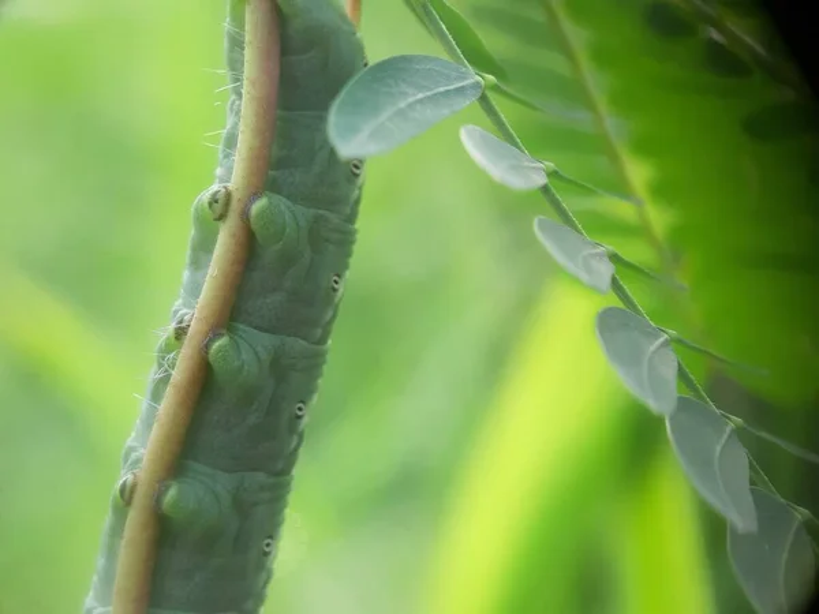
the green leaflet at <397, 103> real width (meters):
0.008
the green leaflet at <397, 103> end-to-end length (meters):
0.016
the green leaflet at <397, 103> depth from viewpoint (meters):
0.134
